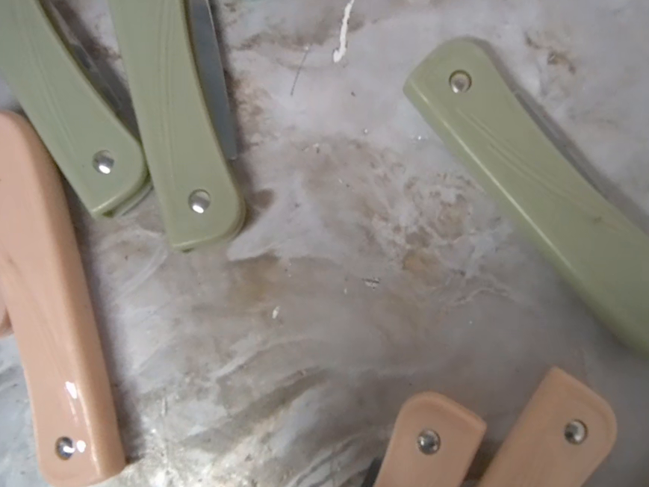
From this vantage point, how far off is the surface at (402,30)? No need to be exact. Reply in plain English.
Seen from the camera, the surface at (402,30) lies at a depth of 6in.
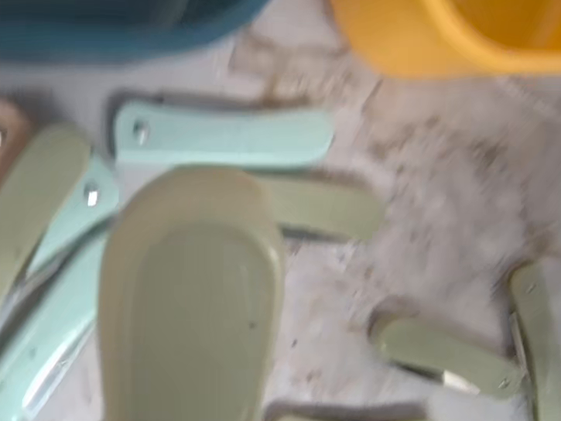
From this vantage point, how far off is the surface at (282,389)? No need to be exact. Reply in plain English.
Seen from the camera, the surface at (282,389) lies at a depth of 9in.
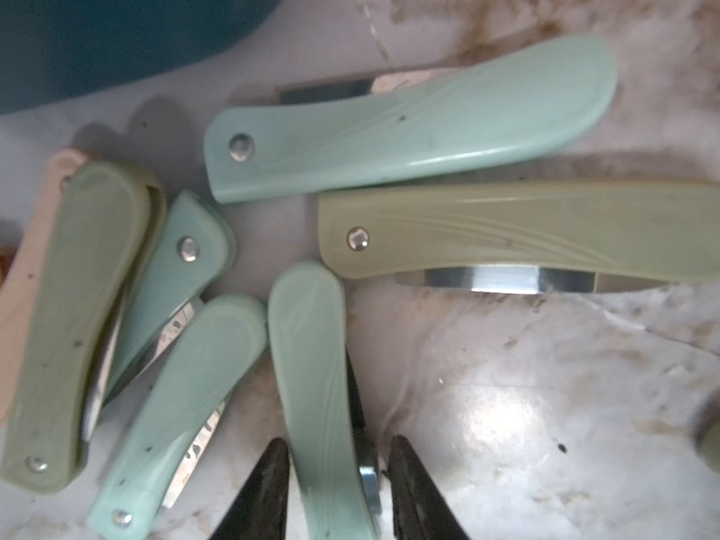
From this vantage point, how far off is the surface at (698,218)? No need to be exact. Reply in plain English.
Seen from the camera, the surface at (698,218) lies at a depth of 3in.
